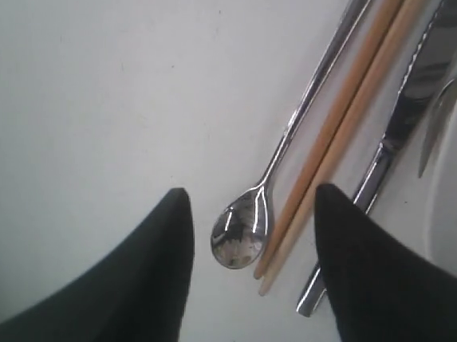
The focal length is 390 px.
If air were blown at the slim steel knife at pixel <433, 57> from the outside inward toward the photo's middle, which way would the slim steel knife at pixel <433, 57> be pushed, left or right?
left
If the steel spoon at pixel <242, 226> stays put and the slim steel knife at pixel <433, 57> is nudged so they separate, which way is the slim steel knife at pixel <433, 57> nudged, right or left, as the camera sees it?
right
Which of the steel spoon at pixel <242, 226> or the slim steel knife at pixel <433, 57> survives longer if the picture is cropped downward from its top?
the steel spoon
